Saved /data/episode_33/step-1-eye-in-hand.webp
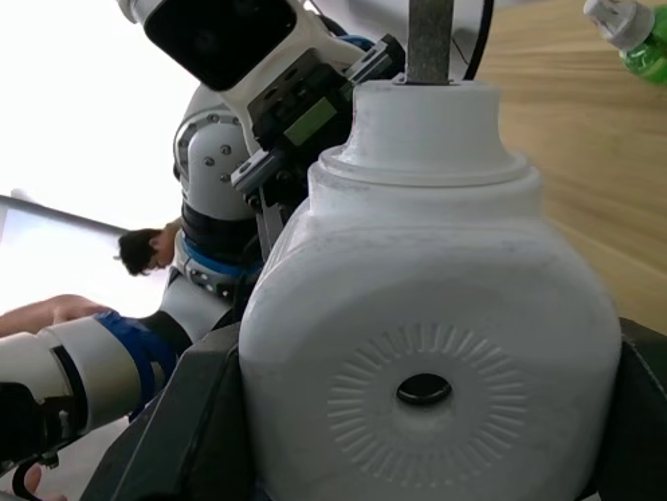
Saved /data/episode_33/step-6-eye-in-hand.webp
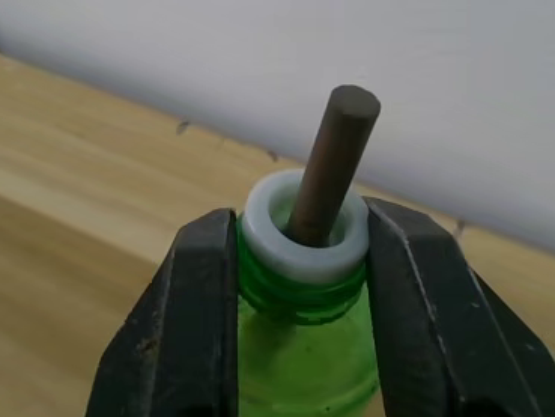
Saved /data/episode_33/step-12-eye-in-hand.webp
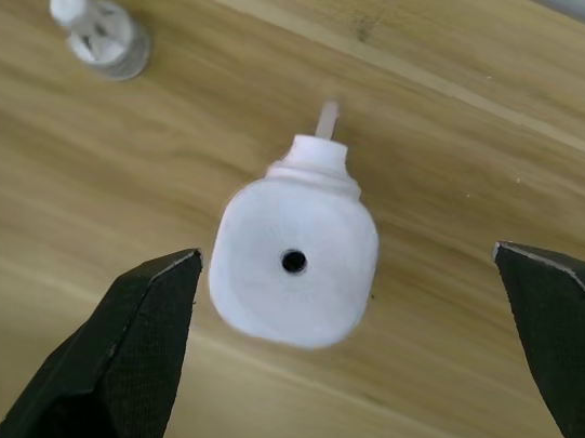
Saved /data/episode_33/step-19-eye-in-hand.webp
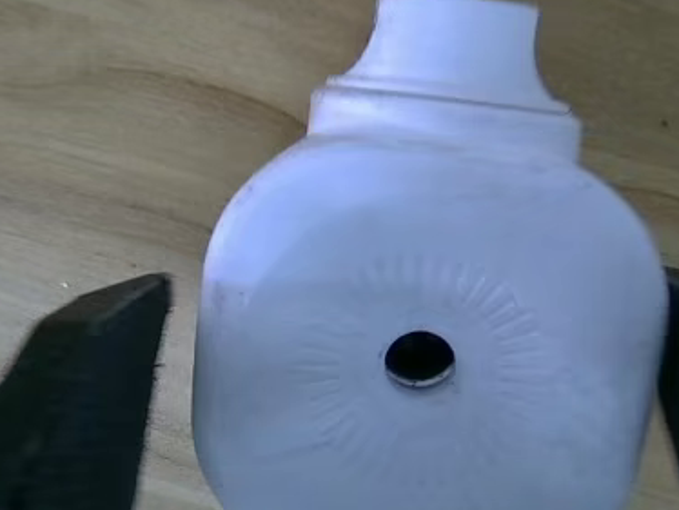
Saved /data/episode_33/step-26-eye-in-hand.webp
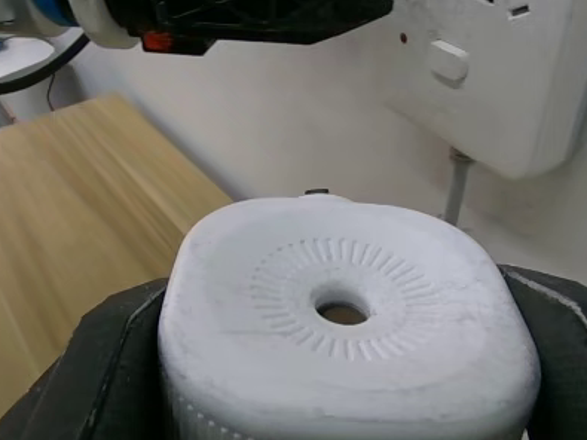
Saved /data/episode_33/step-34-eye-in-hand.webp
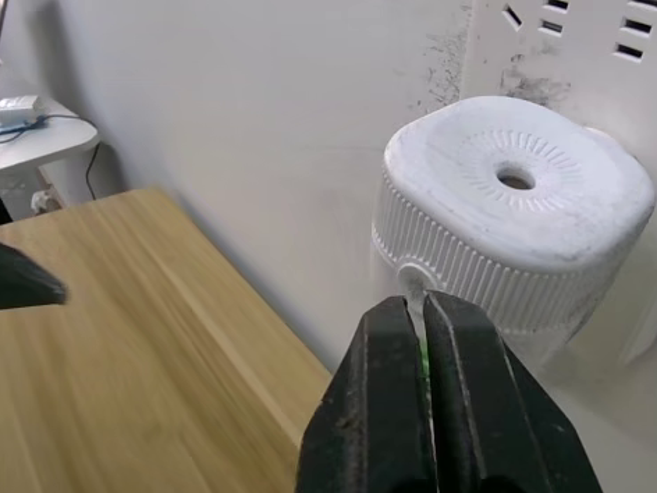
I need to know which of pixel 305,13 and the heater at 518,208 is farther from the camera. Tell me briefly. Pixel 305,13 lies farther out.
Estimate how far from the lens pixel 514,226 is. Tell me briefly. Looks like 0.106 m.
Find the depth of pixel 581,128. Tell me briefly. That's 0.127 m.
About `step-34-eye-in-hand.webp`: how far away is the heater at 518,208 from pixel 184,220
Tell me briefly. approx 0.483 m
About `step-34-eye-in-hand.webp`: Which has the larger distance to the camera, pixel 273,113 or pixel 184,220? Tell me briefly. Pixel 184,220 lies farther out.
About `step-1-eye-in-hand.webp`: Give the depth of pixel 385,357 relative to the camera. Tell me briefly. It's roughly 0.074 m from the lens.
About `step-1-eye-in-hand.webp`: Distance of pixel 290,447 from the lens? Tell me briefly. 0.080 m or so.
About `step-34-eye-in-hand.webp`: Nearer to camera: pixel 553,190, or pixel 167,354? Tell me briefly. The closer one is pixel 553,190.
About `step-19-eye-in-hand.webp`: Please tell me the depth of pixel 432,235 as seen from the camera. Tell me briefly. Maybe 0.081 m.
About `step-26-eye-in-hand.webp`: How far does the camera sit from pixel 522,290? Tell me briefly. I'd say 0.092 m.
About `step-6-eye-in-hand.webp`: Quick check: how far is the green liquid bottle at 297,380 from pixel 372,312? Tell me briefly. It comes to 0.018 m.
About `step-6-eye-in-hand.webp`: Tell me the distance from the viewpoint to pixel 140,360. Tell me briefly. 0.066 m, roughly.
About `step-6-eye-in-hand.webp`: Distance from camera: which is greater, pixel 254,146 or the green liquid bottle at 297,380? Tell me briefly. I'd go with pixel 254,146.
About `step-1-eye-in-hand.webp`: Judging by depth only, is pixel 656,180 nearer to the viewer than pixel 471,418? no
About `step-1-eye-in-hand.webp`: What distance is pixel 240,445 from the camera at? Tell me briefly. Maybe 0.079 m.
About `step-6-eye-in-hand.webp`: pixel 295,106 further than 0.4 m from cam no
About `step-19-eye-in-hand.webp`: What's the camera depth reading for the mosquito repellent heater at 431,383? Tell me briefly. Its depth is about 0.085 m.
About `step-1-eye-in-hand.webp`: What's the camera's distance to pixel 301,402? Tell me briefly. Maybe 0.077 m.
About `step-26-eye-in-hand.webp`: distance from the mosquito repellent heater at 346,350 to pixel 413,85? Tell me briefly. Estimated: 0.185 m.
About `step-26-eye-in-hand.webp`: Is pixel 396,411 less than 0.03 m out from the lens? no
